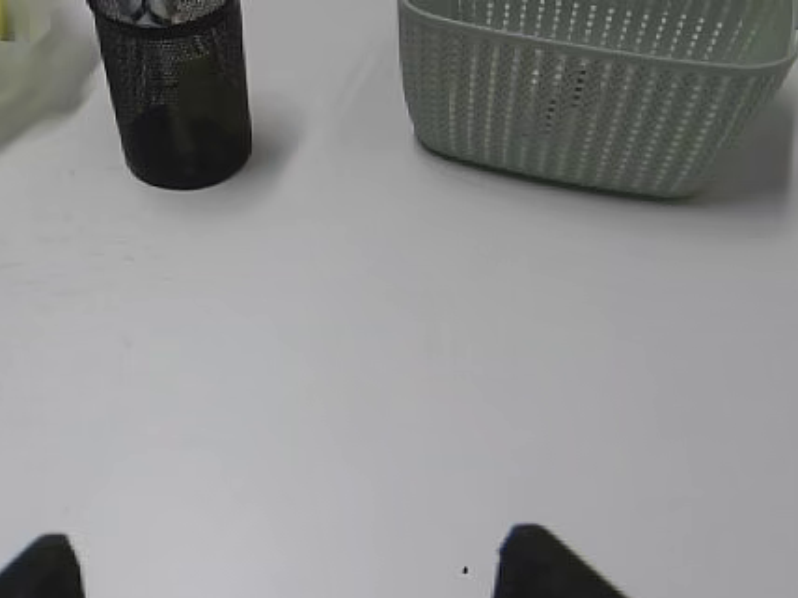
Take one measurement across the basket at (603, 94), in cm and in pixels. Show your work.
Actual span ≈ 18.4 cm
Edge pixels: (407, 98), (770, 98)
Apparent span = 770 - 407 = 363 px
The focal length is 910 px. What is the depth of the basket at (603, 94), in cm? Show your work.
Distance from the camera = focal length * actual span / apparent span = 910 * 18.4 / 363 = 46.1 cm
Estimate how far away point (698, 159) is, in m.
0.48
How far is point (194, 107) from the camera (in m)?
0.49
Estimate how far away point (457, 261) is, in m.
0.48
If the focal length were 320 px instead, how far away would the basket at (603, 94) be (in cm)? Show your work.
Distance from the camera = focal length * actual span / apparent span = 320 * 18.4 / 363 = 16.2 cm
